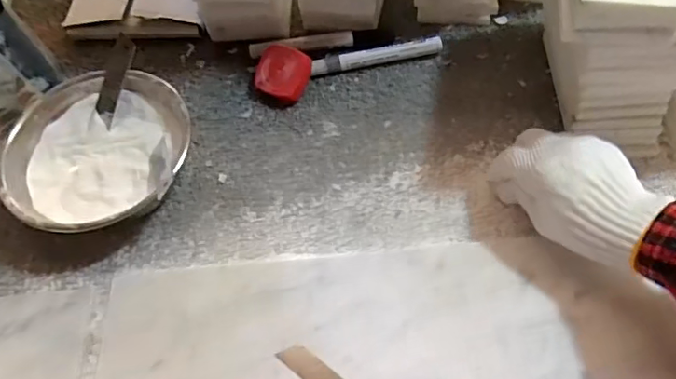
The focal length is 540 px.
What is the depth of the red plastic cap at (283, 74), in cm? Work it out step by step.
Opposite edges: (294, 48), (271, 97)
True size across the line of sight ≈ 5.2 cm
Apparent size = √((294 − 271)² + (97 − 48)²) = 54 px
Depth = focal length × true size / apparent size = 540 × 5.2 / 54 = 52.0 cm
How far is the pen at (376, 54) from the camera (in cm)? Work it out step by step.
Opposite edges: (310, 68), (442, 44)
True size across the line of sight ≈ 13.2 cm
Apparent size = √((442 − 310)² + (68 − 44)²) = 134 px
Depth = focal length × true size / apparent size = 540 × 13.2 / 134 = 53.2 cm
